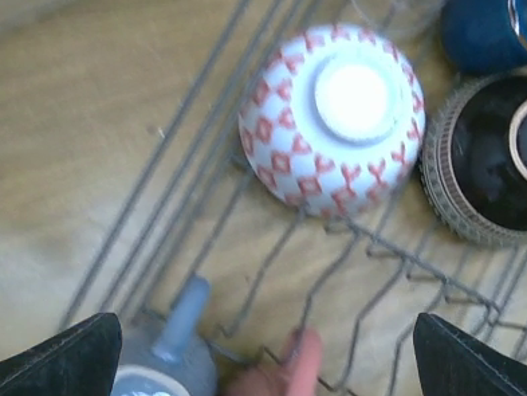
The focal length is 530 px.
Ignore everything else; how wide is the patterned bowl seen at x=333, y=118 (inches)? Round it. 4 in
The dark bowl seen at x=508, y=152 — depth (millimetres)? 288 mm
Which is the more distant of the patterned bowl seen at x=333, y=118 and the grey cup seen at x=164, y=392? the patterned bowl
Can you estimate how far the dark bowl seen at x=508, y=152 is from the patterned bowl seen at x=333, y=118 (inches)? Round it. 4 in
